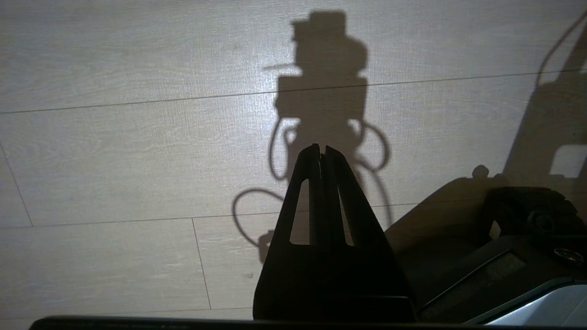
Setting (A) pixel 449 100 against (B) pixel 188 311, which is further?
(B) pixel 188 311

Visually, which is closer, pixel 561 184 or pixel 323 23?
pixel 323 23

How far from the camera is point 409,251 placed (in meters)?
0.511

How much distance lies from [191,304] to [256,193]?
267mm

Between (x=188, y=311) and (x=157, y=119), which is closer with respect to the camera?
(x=157, y=119)

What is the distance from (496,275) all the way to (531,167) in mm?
276

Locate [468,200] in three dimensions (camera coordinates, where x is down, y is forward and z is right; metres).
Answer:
(0.052, 0.492, 0.289)

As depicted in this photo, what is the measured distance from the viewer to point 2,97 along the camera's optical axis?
0.452 meters

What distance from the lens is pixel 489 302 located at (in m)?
0.276

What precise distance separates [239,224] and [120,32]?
0.339 metres

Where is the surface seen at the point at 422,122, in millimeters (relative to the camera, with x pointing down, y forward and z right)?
(-71, 454, 195)

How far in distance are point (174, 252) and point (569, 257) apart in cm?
54.3

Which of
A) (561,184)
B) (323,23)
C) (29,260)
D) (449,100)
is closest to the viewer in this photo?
(323,23)

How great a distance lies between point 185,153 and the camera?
1.548 ft

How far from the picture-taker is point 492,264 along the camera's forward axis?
0.306 meters

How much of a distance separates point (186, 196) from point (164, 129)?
115 mm

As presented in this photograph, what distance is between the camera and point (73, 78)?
17.32 inches

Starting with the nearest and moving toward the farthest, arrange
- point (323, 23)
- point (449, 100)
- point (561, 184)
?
point (323, 23) → point (449, 100) → point (561, 184)

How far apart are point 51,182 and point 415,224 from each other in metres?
0.618

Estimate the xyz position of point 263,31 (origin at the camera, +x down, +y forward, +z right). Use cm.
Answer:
(-19.3, 41.7, -4.3)

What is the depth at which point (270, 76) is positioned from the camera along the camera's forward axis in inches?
17.15

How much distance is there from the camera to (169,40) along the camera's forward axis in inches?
16.59

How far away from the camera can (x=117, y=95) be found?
17.56 inches
